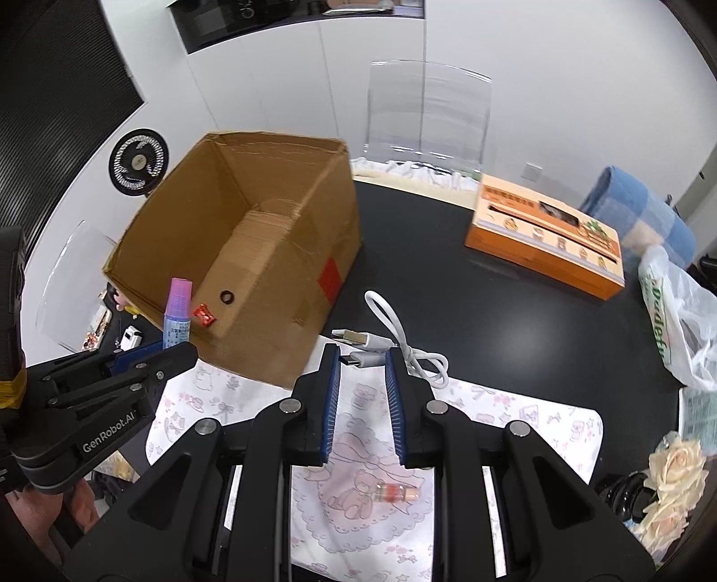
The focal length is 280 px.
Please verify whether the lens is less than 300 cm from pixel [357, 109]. yes
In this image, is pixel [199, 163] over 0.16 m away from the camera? yes
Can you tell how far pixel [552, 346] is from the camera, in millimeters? Around 385 mm.
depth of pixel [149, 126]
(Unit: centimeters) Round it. I'd estimate 97 cm.
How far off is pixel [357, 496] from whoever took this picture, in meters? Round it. 0.32 m from the camera.
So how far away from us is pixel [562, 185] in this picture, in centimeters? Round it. The camera is 103 cm from pixel [562, 185].
